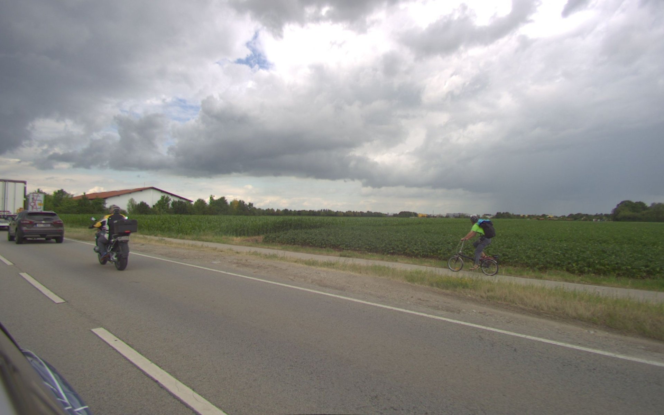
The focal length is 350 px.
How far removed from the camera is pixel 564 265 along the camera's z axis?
1071 cm

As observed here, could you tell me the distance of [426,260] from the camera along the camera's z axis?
1315 centimetres

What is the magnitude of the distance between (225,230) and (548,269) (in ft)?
69.4

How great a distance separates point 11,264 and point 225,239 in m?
14.0

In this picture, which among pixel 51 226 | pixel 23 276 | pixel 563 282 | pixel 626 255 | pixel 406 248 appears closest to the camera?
pixel 23 276

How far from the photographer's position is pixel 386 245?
49.4 feet

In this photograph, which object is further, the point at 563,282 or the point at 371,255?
the point at 371,255

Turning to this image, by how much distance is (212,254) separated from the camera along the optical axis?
13.4 metres

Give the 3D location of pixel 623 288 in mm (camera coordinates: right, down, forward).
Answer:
(7380, 1988, 8594)

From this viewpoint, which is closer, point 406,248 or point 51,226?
point 406,248

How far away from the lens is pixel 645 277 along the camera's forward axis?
9.55 meters

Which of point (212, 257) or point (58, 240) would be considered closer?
point (212, 257)

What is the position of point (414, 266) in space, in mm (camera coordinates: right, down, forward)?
(3116, 2063, 12277)

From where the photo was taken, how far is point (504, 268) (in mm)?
10068

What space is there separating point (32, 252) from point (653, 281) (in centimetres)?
2026

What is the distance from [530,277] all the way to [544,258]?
1.83 metres

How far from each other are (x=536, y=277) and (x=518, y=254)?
2399mm

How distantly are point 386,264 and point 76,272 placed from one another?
9345 millimetres

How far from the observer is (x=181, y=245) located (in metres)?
16.6

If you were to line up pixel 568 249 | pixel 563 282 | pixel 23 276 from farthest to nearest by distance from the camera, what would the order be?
pixel 568 249 → pixel 563 282 → pixel 23 276

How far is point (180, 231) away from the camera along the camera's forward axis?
26.9 meters

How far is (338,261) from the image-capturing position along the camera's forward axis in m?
12.9

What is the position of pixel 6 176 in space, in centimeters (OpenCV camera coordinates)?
(-2482, -224, 2670)
